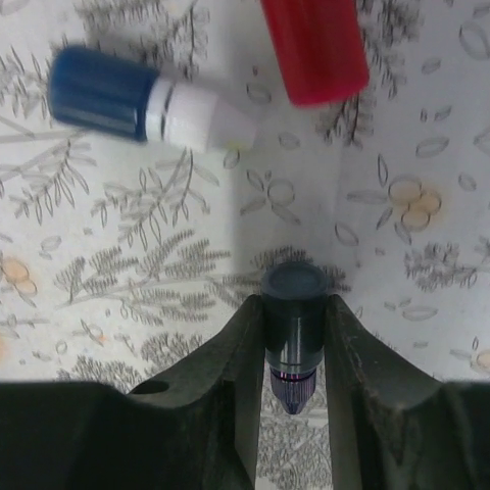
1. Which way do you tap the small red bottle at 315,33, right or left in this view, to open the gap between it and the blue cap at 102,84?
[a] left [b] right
[b] right
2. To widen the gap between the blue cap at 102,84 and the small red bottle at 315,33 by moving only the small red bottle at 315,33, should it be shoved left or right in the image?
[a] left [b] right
[b] right
